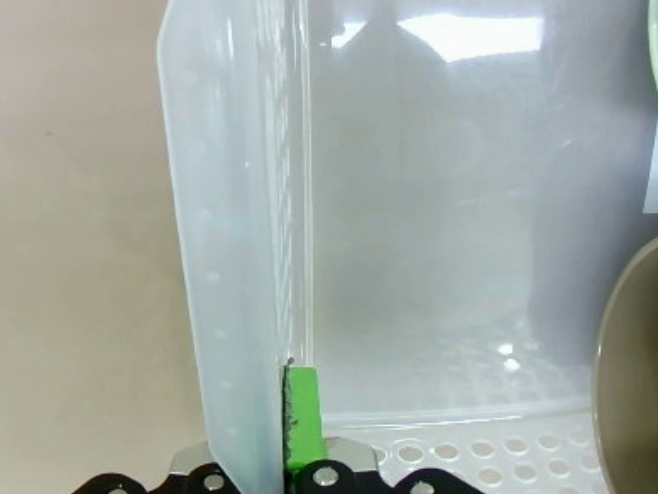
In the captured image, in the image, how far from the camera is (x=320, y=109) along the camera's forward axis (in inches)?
6.86

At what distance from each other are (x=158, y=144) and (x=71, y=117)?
1.06 inches

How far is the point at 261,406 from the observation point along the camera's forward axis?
9.8cm

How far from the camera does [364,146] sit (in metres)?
0.180

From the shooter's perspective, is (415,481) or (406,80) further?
(406,80)

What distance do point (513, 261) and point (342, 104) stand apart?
0.077 meters

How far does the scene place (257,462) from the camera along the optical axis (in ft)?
0.323

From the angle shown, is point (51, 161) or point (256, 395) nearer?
point (256, 395)

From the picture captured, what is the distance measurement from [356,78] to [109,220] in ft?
0.279

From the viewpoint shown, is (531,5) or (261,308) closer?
(261,308)

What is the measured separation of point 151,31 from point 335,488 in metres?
0.123

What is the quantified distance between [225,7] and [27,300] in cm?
15.1

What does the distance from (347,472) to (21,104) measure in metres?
0.137

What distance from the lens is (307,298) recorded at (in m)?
0.194

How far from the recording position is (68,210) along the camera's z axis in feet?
0.576

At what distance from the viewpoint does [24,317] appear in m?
0.193

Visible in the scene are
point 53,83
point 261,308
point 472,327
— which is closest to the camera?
point 261,308

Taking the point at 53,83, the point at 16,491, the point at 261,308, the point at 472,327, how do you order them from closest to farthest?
the point at 261,308
the point at 53,83
the point at 472,327
the point at 16,491

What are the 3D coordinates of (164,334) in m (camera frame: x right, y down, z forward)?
(-0.053, 0.029, 0.195)

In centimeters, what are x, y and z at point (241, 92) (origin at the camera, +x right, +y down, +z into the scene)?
(-1.2, -2.1, 8.1)

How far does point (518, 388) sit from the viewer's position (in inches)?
8.22

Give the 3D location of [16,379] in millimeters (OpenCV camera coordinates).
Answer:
(-116, 51, 205)

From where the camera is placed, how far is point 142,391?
0.206m
